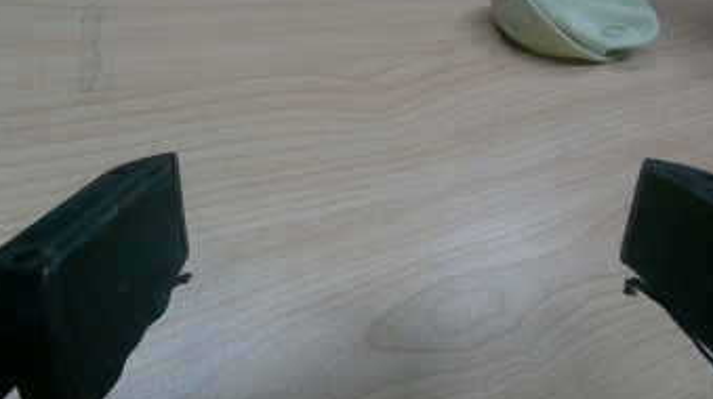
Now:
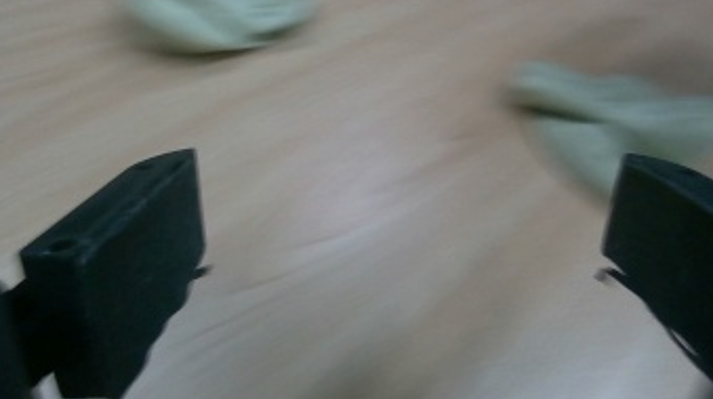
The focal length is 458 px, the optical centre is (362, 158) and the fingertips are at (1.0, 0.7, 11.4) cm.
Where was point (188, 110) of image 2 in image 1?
[550, 98]
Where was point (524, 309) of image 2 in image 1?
out of view
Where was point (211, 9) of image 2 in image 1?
[565, 22]
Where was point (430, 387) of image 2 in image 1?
out of view
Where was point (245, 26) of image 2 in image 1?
[596, 41]
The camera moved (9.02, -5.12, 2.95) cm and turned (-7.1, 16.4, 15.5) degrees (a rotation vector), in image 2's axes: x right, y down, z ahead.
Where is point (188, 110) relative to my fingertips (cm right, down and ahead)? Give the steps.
Match in image 1: (550, 98)
Lens distortion: small
Corrected for the turn = (550, 98) rotated by (7.1, -16.4, -15.5) degrees = (385, 16)
Disparity in x = 385 − 188 = 197 px
Pixels from centre = 385 − 362 = 23 px
Depth = (focal length × move right − pixels from centre × move ahead) / disparity = (458 × 9.02 − 23 × 2.95) / 197 = (4131.16 − 67.85) / 197 = 4063.31 / 197 = 20.6 cm
Right of the camera = (x − centre x) × depth / focal length = (188 − 362) × 20.6 / 458 = -7.8 cm
Down from the camera = (y − centre y) × depth / focal length = (110 − 158) × 20.6 / 458 = -2.2 cm
From the fingertips = (right, down, depth) − fingertips = (-7.8, -2.2, 20.6) − (1.0, 0.7, 11.4) = (-8.8, -2.9, 9.2) cm
Between the fingers? no
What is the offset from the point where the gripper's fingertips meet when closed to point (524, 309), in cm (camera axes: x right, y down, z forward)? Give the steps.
Match in image 1: out of view, so can't triangulate
Estimated depth ≈ 15.8 cm
Right of the camera = (x − centre x) × depth / focal length = (524 − 362) × 15.8 / 458 = 5.6 cm
Down from the camera = (y − centre y) × depth / focal length = (309 − 158) × 15.8 / 458 = 5.2 cm
From the fingertips = (right, down, depth) − fingertips = (5.6, 5.2, 15.8) − (1.0, 0.7, 11.4) = (4.6, 4.5, 4.4) cm
Between the fingers? no
